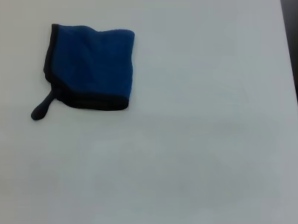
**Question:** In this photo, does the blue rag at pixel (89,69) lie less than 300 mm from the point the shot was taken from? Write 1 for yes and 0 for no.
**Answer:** 0

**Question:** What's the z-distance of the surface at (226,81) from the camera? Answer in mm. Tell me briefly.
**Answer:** Somewhere near 571 mm.

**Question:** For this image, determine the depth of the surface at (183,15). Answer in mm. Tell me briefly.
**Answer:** About 624 mm.

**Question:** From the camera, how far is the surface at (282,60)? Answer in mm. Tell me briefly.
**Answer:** 593 mm from the camera.

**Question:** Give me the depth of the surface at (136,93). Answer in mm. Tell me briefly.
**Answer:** Approximately 555 mm.

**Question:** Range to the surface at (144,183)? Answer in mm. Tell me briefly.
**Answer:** Around 494 mm.

